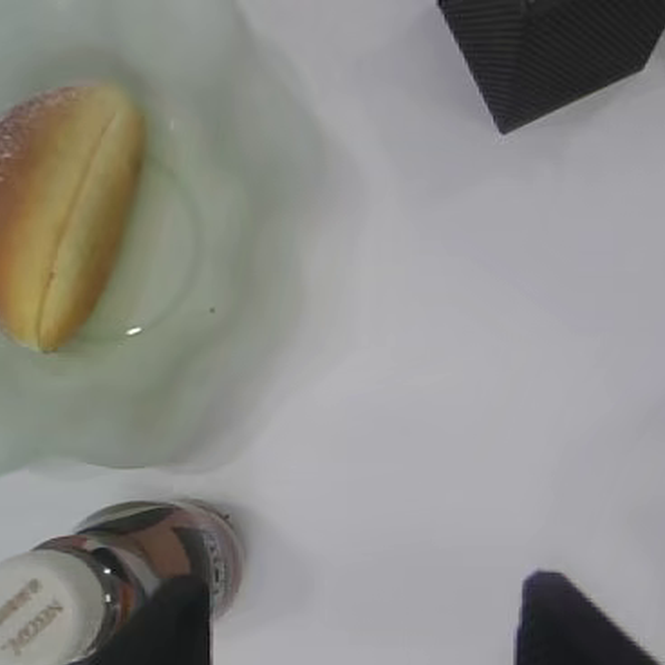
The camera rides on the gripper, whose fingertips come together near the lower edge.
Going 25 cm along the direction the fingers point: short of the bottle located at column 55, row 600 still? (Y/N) N
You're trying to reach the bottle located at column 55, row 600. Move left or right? left
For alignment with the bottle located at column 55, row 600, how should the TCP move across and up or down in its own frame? left: 8.0 cm and down: 6.0 cm
